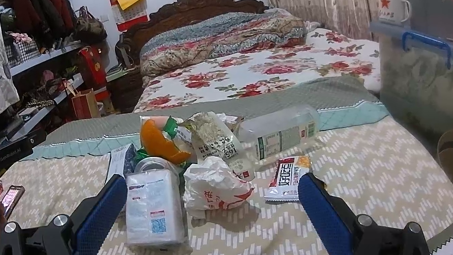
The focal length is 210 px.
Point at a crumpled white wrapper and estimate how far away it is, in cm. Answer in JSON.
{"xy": [216, 187], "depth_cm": 21.6}
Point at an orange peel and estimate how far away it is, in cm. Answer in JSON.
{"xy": [160, 143], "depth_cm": 28.4}
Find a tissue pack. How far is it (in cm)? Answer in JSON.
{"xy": [153, 206], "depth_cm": 21.8}
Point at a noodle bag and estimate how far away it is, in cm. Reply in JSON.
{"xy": [214, 135], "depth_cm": 30.4}
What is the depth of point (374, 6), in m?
0.854
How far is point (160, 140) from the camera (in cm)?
28.3
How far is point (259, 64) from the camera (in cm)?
111.0
